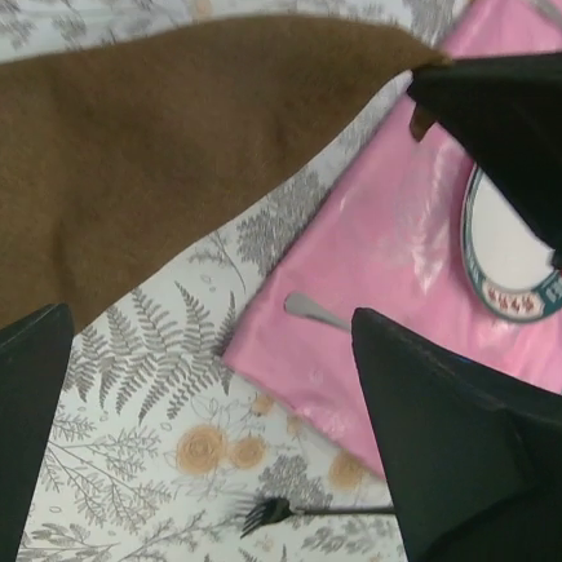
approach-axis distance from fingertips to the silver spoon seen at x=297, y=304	5.4 inches.
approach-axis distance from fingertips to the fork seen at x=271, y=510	0.8 inches.
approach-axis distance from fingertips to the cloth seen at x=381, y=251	7.2 inches.
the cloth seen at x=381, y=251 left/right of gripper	Right.
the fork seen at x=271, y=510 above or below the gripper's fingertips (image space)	Below.
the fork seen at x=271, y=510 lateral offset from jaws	Right by 1.9 inches.
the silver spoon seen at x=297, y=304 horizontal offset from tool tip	Right by 2.5 inches.
